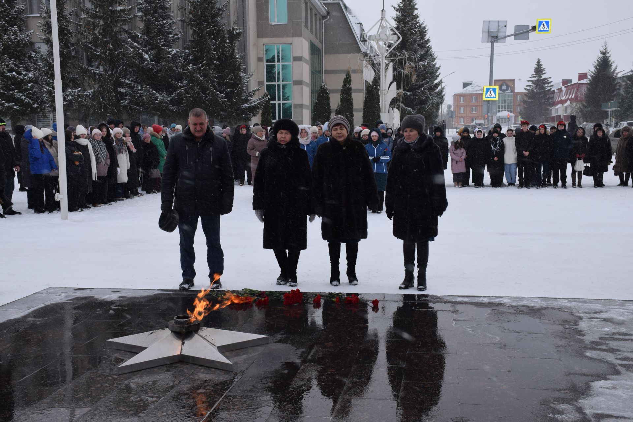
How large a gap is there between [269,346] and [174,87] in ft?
92.5

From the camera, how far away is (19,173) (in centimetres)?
1659

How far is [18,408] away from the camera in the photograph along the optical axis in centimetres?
371

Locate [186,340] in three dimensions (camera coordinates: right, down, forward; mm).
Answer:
(-975, 968, 4672)

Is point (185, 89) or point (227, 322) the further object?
point (185, 89)

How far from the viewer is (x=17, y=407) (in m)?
3.73

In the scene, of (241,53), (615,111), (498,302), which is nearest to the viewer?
(498,302)

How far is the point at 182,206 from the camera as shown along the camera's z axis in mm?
6598

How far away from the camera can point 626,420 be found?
346 cm

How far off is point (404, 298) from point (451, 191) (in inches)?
501

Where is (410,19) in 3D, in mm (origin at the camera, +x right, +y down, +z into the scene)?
(7478, -15152, 49469)

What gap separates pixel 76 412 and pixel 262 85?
124ft

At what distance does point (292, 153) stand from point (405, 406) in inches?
144

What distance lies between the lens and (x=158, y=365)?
4.41 meters

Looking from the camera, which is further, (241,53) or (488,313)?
(241,53)

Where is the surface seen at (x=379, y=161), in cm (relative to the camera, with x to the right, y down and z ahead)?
(136, -107, 1347)

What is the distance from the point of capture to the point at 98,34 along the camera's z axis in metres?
29.5

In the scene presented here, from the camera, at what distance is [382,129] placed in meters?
14.8

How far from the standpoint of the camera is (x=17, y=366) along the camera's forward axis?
4414mm

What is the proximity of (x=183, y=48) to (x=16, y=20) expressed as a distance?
8.10 m

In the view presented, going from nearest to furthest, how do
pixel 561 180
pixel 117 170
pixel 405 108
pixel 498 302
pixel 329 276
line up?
pixel 498 302
pixel 329 276
pixel 117 170
pixel 561 180
pixel 405 108

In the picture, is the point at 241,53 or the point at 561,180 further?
the point at 241,53

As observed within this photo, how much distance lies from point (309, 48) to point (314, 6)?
4.03 metres
